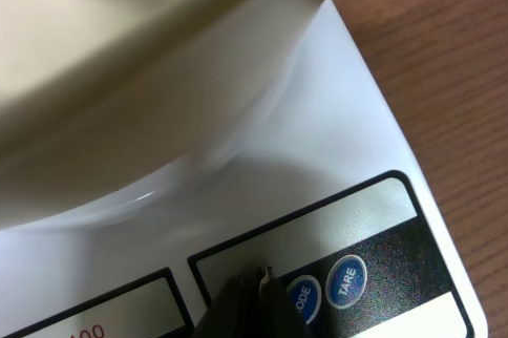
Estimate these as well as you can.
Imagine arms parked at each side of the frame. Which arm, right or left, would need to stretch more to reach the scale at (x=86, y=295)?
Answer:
Right
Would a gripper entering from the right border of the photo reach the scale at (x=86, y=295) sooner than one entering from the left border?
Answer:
No
